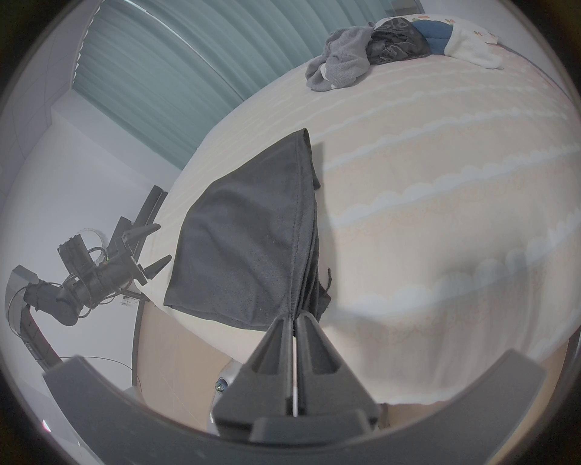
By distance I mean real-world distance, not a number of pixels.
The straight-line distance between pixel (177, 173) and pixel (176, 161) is 212 mm.
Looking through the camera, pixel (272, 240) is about 144 mm away.
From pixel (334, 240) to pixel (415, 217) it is 67 mm.
